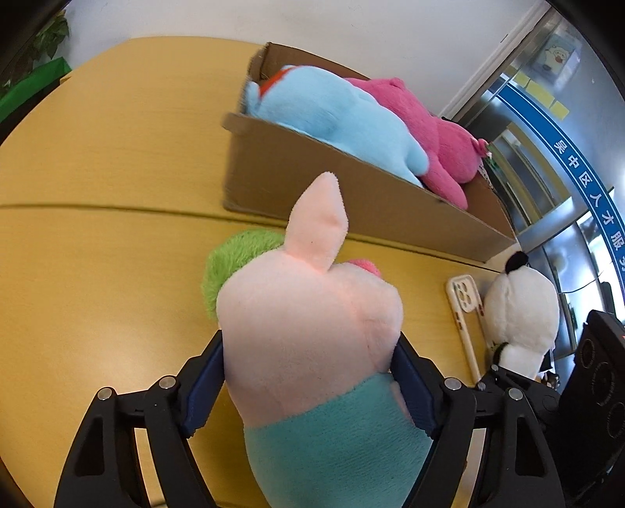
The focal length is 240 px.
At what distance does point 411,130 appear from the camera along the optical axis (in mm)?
302

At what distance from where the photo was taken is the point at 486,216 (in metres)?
0.371

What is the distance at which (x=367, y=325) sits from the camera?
3.35 inches

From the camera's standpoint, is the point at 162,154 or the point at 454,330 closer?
the point at 162,154

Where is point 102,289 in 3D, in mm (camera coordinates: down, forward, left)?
(15, 124, 148)

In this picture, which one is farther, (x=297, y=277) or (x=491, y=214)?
(x=491, y=214)

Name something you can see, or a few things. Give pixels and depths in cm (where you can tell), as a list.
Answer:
- yellow table (98,176)
- light blue plush (332,113): 18.1 cm
- cream phone case (465,312): 27.5 cm
- magenta plush (430,132): 31.3 cm
- cardboard box (351,187): 17.7 cm
- pink pig plush (308,324): 8.2 cm

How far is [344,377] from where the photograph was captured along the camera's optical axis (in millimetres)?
78

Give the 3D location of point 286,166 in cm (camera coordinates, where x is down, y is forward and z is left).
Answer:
(-7.1, 15.4, 1.5)

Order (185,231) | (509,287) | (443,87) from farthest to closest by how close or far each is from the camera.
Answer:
(443,87)
(509,287)
(185,231)

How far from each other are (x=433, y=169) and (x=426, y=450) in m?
0.396

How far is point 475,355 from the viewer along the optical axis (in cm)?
23.7

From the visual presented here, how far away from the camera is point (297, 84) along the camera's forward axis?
0.165 m

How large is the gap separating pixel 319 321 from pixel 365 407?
3.6 centimetres

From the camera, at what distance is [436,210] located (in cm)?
20.9

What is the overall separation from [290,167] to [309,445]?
6.26 inches

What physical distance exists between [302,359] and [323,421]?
24 mm

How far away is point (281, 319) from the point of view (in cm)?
8.3
